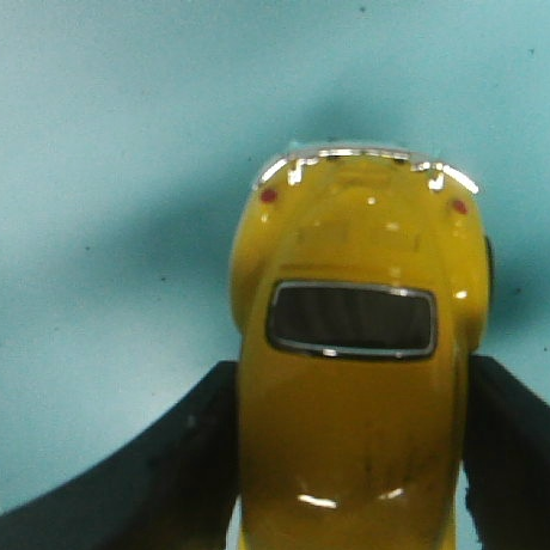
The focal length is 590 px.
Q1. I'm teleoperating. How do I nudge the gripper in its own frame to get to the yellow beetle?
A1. right by 1 mm, up by 40 mm and back by 13 mm

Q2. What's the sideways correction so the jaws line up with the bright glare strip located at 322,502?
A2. left by 5 mm

